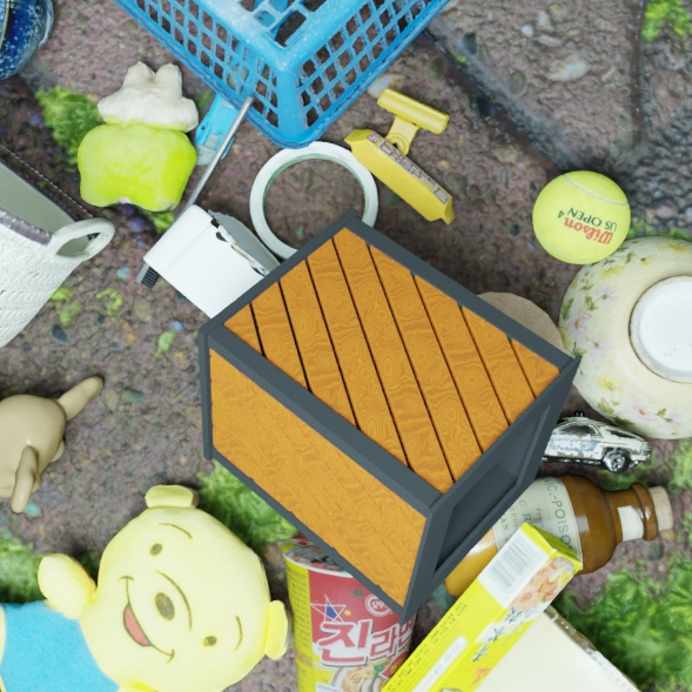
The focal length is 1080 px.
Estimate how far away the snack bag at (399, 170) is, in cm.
79.2
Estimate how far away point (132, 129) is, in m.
0.795
